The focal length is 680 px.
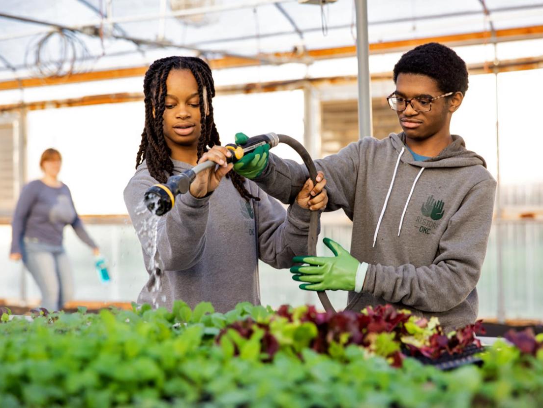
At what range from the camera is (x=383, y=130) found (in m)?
5.66

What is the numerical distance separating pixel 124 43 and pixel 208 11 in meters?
1.50

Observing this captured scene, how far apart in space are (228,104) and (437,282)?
4700 millimetres

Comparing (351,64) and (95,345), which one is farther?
(351,64)

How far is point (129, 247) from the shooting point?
6641 millimetres

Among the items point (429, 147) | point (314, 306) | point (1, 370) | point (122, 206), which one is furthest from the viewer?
point (122, 206)

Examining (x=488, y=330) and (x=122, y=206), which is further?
(x=122, y=206)

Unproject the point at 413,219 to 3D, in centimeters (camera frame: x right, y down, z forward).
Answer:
(38, 4, 182)

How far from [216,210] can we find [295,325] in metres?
0.81

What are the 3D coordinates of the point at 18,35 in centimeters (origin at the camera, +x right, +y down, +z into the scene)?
(-200, -133, 545)

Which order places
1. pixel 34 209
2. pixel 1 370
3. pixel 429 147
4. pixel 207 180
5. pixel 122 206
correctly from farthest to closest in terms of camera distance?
1. pixel 122 206
2. pixel 34 209
3. pixel 429 147
4. pixel 207 180
5. pixel 1 370

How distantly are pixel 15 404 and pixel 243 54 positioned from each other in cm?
526

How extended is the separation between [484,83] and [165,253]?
4392 millimetres

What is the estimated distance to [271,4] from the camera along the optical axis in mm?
5340

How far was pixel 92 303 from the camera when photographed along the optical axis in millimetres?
6806

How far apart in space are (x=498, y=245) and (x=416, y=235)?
12.7 ft

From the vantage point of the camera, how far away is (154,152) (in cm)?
187

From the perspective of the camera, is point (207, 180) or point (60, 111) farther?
point (60, 111)

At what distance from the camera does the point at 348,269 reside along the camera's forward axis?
5.57 feet

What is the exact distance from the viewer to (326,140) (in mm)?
5963

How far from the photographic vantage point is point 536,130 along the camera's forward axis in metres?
5.36

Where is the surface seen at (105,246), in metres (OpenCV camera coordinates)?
(-1.61, 0.41, 6.66)

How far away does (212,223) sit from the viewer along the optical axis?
1.84 meters
